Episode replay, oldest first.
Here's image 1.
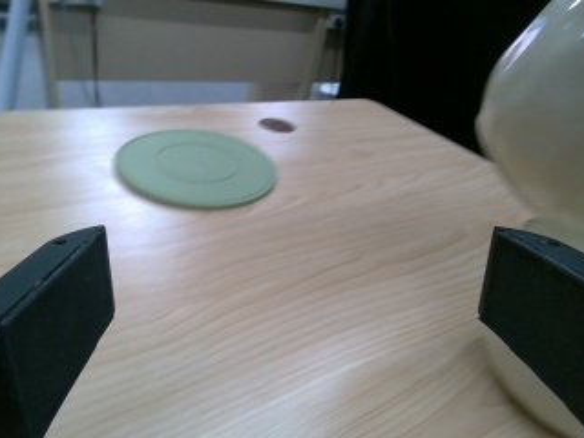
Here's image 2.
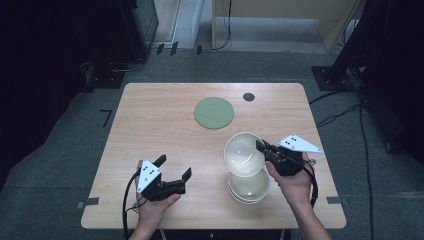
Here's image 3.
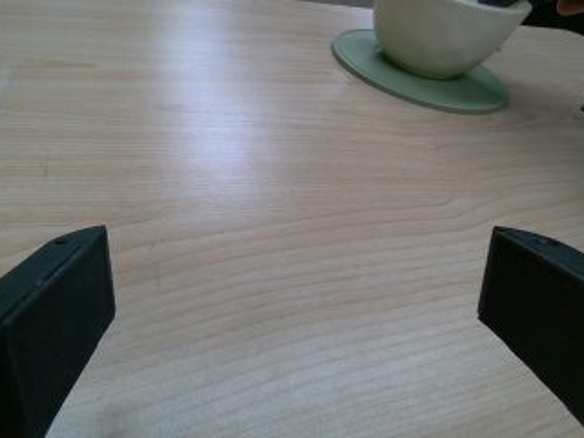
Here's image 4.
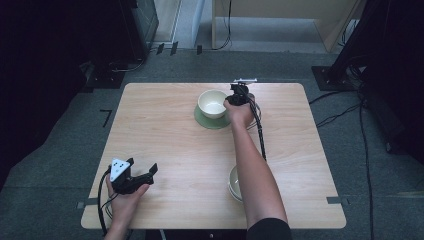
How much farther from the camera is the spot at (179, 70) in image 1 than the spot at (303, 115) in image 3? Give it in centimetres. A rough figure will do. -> 130 cm
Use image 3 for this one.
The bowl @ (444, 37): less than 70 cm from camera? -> Yes
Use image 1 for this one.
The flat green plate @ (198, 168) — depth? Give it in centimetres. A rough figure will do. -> Around 38 cm
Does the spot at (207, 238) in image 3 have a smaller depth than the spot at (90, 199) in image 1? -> Yes
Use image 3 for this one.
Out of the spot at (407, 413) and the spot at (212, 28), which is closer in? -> The spot at (407, 413)
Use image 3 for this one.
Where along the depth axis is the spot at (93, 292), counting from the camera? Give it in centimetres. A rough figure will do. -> Around 8 cm
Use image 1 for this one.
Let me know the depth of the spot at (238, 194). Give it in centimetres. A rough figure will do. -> Around 36 cm
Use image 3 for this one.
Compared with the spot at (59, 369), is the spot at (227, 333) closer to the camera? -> No
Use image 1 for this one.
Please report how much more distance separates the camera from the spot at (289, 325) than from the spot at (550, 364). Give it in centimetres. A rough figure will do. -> Around 17 cm
